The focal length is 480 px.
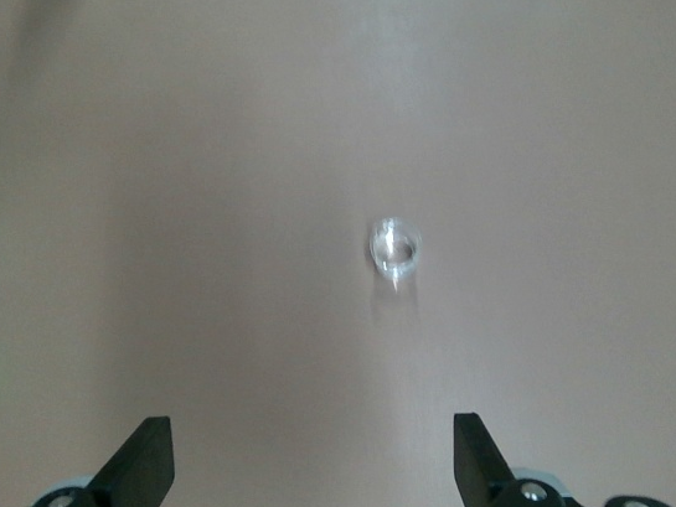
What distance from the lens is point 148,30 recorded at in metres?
0.645

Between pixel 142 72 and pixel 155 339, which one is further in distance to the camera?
pixel 142 72

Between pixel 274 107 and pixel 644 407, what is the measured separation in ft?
1.699

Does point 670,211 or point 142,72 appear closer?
point 670,211

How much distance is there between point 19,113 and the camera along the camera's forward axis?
632mm

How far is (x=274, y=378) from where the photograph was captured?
0.507 meters

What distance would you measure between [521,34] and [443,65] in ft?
0.344

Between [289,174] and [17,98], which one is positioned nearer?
[289,174]

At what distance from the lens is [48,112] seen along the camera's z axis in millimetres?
627

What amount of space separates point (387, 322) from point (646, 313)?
264 mm

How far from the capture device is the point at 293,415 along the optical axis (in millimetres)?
495

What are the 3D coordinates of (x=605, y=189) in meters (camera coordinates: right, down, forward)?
(0.294, -0.071, 0.518)

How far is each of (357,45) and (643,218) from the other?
0.390 metres

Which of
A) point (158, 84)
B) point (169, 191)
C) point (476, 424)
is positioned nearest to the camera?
point (476, 424)

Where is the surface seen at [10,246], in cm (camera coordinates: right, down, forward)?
(-39.6, -0.9, 58.3)

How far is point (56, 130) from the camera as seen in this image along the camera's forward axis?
61.8cm

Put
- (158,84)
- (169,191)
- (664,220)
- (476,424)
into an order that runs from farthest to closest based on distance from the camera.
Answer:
(158,84)
(169,191)
(664,220)
(476,424)

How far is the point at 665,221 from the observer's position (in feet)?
1.649

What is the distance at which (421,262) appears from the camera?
1.708ft

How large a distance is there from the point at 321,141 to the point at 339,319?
212 millimetres

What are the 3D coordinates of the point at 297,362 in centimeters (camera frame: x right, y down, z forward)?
(-4.3, 11.5, 50.9)

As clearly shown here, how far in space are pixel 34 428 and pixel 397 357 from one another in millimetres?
400

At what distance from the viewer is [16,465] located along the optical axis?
1.692ft
